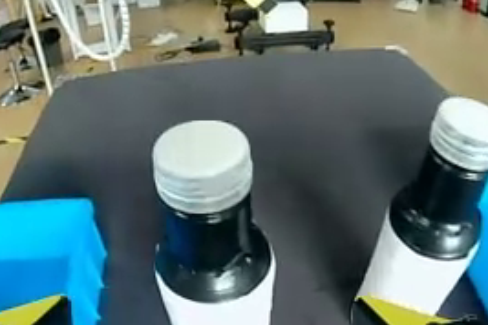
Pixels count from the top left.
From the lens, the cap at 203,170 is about 14 centimetres away.
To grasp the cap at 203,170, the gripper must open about 4 centimetres.
